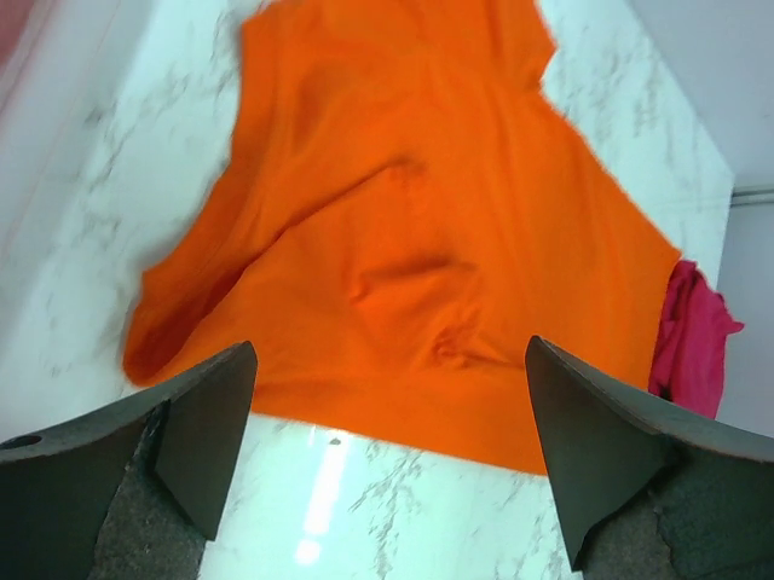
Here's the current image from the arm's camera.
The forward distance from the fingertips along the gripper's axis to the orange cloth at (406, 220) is 7.2 inches.
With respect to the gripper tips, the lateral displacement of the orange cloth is 0.5 inches right.
